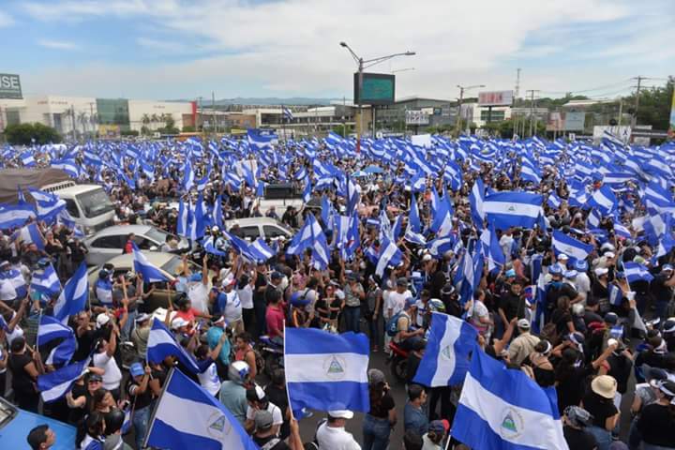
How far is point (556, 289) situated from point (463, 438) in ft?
14.2

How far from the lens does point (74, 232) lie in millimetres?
12938

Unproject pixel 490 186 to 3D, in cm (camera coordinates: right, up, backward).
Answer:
(647, 164, -2108)

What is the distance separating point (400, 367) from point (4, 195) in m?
14.1

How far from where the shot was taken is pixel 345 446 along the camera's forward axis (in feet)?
13.1

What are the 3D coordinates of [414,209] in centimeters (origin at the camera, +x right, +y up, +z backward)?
(185, 37, -1194)

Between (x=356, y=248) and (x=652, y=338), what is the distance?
6.21 meters

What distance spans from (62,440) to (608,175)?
17548mm

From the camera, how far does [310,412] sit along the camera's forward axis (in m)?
6.63

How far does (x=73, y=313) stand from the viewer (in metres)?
6.63

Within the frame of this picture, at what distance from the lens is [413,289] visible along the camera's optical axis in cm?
860

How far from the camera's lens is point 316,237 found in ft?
31.0

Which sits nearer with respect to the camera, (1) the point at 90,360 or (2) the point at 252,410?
(2) the point at 252,410

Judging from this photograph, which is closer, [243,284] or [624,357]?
[624,357]

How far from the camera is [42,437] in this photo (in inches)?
155

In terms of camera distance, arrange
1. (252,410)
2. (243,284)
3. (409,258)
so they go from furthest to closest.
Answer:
1. (409,258)
2. (243,284)
3. (252,410)

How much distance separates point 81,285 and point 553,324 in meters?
6.32

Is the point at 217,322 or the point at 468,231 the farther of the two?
the point at 468,231

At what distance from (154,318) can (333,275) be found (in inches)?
193

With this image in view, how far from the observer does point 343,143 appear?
3350 cm

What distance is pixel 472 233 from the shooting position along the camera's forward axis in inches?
445

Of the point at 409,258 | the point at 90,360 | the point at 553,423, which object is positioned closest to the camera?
the point at 553,423

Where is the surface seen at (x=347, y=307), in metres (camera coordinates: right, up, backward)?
(0.16, -1.36, -8.20)
